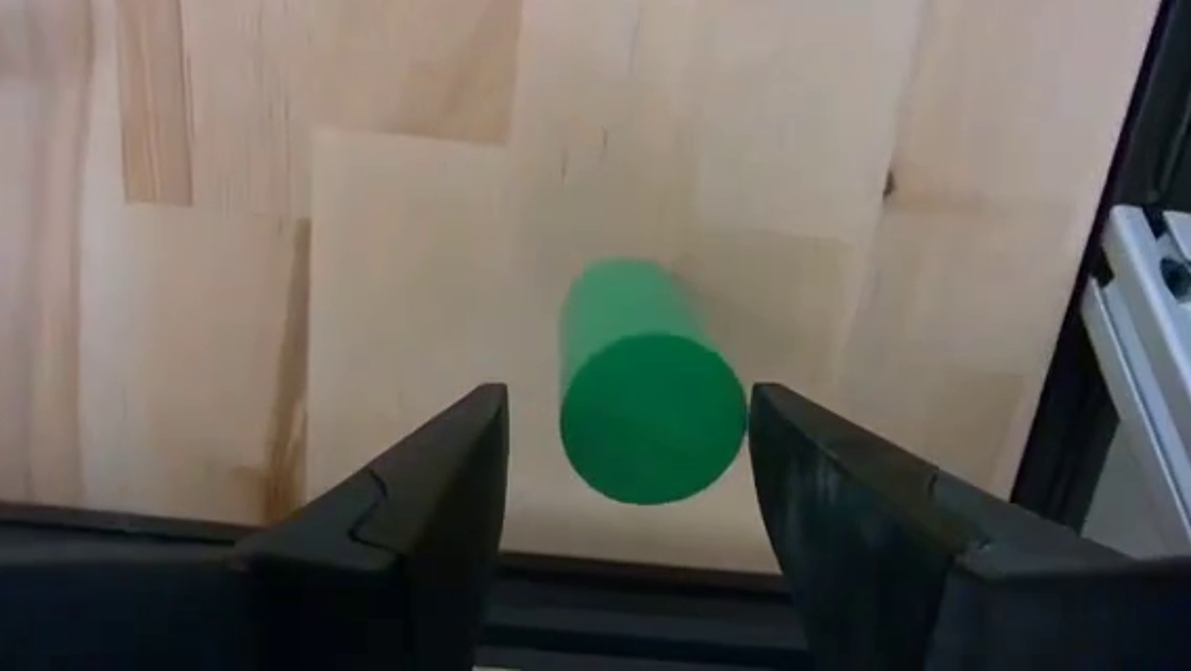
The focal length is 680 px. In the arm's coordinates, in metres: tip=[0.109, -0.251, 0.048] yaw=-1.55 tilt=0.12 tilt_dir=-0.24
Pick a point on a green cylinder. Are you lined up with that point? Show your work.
Green cylinder: at (651, 388)
Where the gripper would land: (637, 417)
Gap right in the picture ≈ 0.001 m
Gap up in the picture ≈ 0.006 m
Picture right, in the arm's axes = (cos(yaw), sin(yaw)) = (cos(-1.55), sin(-1.55)) = (0.021, -1.000)
Picture up, in the arm's axes = (-sin(yaw), cos(yaw)) = (1.000, 0.021)
Move = gap right × picture right + gap up × picture up = 0.001 × (0.021, -1.000) + 0.006 × (1.000, 0.021) = (0.006, -0.001) m
Target = tip + move = (0.109, -0.251) + (0.006, -0.001) = (0.115, -0.252) m
Length of the move = √(0.006² + (-0.001)²) = 0.006 m
Lined up (within 0.02 m)? 0.006 < 0.02, so yes
